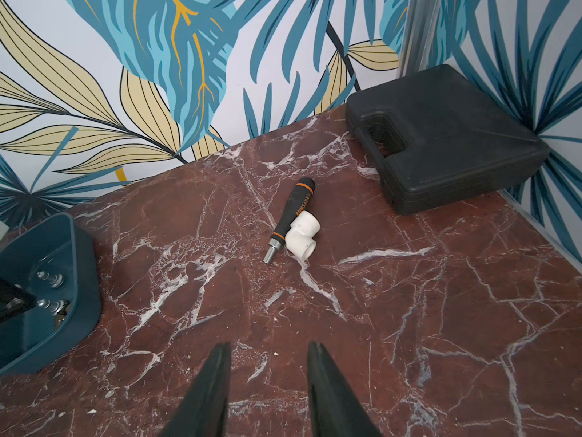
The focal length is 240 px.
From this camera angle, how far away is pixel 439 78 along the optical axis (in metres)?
0.445

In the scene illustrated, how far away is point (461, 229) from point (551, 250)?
0.093 meters

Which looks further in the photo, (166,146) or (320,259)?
(166,146)

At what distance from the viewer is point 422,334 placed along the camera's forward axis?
0.314 meters

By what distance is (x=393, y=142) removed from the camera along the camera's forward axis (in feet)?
1.385

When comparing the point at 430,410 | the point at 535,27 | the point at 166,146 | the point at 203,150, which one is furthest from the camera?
the point at 203,150

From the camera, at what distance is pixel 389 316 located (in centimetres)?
32.8

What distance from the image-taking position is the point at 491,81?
16.16 inches

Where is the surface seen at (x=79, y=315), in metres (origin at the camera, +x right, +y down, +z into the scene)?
(-0.316, 0.136, 0.336)

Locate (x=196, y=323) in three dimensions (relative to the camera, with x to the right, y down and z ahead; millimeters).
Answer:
(-143, 147, 356)

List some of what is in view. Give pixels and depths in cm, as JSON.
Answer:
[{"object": "flat black case", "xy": [444, 139], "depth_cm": 37.5}, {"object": "white elbow fitting", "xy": [302, 235], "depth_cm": 36.8}]

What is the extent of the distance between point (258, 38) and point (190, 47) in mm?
122

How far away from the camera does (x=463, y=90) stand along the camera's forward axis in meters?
0.420

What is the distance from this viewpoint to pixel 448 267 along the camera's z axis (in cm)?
35.0

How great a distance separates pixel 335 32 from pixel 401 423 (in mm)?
565

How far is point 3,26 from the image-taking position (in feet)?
1.035

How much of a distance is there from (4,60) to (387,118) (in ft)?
2.048

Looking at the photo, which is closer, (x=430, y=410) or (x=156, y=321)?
(x=430, y=410)
